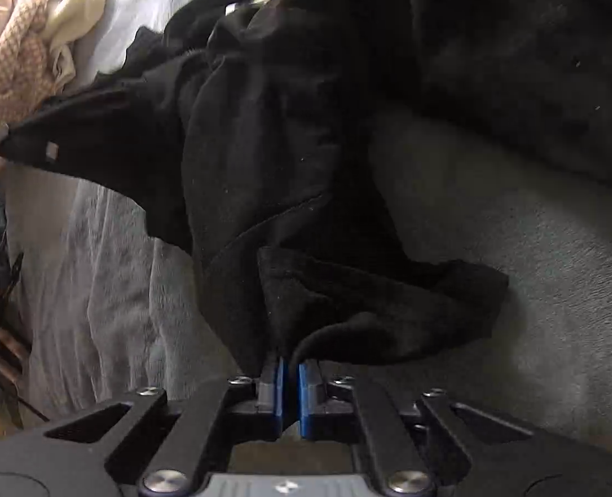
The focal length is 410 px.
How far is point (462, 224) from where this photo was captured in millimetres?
203

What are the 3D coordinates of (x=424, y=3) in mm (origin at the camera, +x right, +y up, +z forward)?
(62, 125, 179)

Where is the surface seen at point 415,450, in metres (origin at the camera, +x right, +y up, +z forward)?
(0.019, -0.034, 0.063)

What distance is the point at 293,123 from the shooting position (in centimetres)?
18.9

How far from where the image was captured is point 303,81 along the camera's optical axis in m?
0.191

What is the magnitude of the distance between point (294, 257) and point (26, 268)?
65.5 cm

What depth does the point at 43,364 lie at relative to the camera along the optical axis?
537 millimetres

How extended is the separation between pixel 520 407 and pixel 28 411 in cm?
81.6

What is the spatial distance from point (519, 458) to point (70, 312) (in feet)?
1.724

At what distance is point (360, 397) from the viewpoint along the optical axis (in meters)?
0.084

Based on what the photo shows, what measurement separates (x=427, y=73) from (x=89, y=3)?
0.482m

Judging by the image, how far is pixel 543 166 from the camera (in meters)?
0.178

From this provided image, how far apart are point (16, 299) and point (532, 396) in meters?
0.786

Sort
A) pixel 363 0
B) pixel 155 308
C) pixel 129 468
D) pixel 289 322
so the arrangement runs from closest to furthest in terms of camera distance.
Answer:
pixel 129 468 → pixel 289 322 → pixel 363 0 → pixel 155 308

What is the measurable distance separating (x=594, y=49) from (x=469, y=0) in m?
0.069

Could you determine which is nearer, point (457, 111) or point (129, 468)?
point (129, 468)

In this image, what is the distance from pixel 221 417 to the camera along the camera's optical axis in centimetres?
7.6

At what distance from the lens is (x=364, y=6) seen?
0.197m

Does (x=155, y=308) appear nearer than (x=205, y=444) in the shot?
No

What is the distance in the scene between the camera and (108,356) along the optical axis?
398mm

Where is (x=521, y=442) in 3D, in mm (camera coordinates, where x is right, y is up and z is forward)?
(40, -35, 63)

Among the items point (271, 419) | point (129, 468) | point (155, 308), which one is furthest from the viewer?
point (155, 308)

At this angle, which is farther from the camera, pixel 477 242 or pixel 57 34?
pixel 57 34
